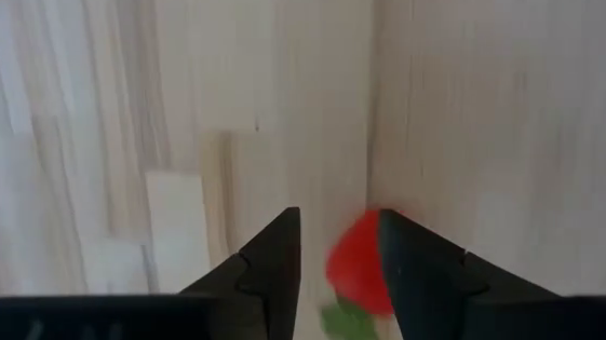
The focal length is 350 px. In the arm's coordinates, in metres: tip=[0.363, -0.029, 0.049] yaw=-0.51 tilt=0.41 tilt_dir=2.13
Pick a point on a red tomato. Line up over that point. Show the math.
Red tomato: at (353, 264)
Where the gripper would land: (375, 187)
Error right in the image ≈ -0.006 m
Error up in the image ≈ -0.032 m
Image right, in the arm's axes = (cos(yaw), sin(yaw)) = (cos(-0.51), sin(-0.51)) = (0.873, -0.488)
Image up, in the arm's axes = (-sin(yaw), cos(yaw)) = (0.488, 0.873)
Move = error right · image right + error up · image up = -0.006 · (0.873, -0.488) + (-0.032) · (0.488, 0.873) = (-0.021, -0.025) m
Goal = tip + move = (0.363, -0.029) + (-0.021, -0.025) = (0.342, -0.054) m
Length of the move = √((-0.021)² + (-0.025)²) = 0.033 m
Already lined up (within 0.02 m)? 0.033 ≥ 0.02, so no
